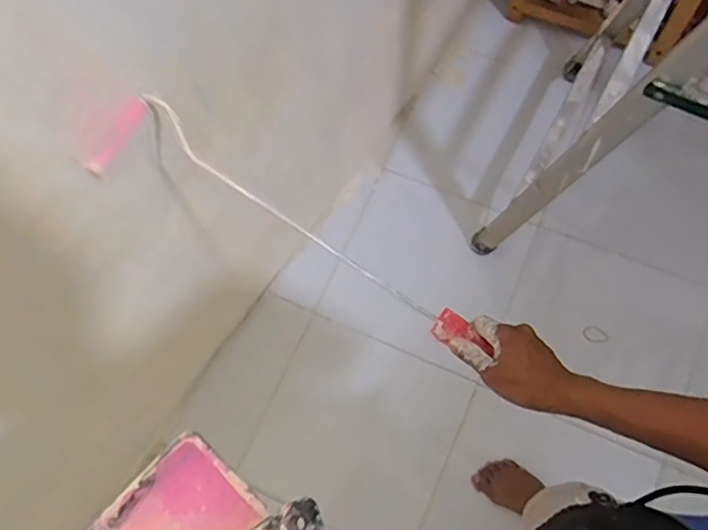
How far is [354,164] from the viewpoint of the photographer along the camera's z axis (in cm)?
146.9

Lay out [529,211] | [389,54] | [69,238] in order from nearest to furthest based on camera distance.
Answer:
[69,238] < [529,211] < [389,54]

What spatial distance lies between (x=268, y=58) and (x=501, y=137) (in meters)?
0.800

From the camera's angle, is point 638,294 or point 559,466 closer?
point 559,466

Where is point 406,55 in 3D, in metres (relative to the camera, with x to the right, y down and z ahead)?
(0.127, -0.511, 1.478)

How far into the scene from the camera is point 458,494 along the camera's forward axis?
1308 mm

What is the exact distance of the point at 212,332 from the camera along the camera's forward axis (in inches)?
51.04

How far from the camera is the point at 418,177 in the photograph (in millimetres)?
1538

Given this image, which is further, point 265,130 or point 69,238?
point 265,130

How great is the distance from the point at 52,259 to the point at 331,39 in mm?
627

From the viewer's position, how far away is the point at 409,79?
1577mm

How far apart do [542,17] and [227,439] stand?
4.270 ft

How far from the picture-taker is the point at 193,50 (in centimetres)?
79.1

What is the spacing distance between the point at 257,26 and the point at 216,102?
0.132m

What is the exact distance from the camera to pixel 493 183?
1.519 metres

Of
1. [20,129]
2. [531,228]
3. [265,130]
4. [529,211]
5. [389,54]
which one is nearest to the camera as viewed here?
[20,129]

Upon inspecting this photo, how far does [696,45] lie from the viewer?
677mm

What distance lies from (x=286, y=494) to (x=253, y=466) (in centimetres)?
9.1

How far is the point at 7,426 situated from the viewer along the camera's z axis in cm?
87.2

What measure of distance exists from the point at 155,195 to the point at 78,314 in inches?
8.04

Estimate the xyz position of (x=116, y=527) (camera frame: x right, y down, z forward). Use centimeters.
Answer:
(-18.9, 20.8, 48.2)

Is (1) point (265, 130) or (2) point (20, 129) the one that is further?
(1) point (265, 130)

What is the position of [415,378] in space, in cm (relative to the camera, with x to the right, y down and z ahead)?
(14.0, 25.9, 139.1)
